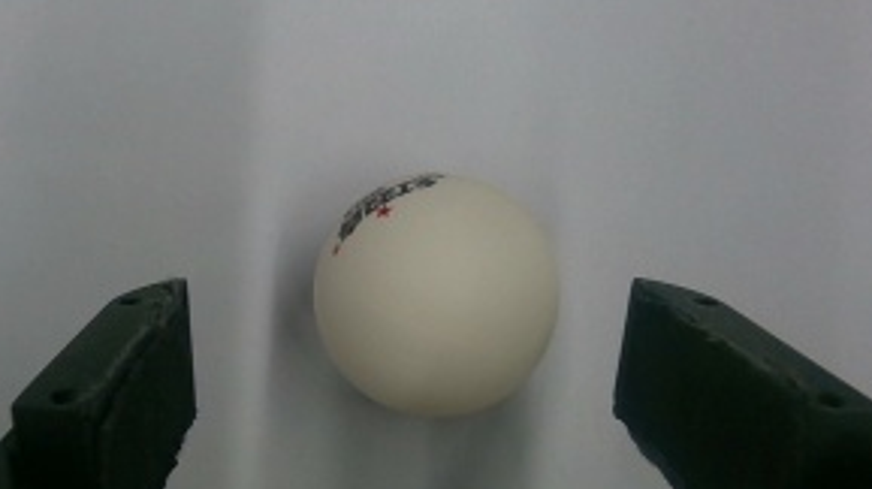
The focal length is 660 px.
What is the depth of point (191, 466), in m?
0.130
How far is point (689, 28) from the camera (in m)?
0.130
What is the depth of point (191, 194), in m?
0.132
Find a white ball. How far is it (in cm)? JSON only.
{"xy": [436, 291], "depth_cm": 9.3}
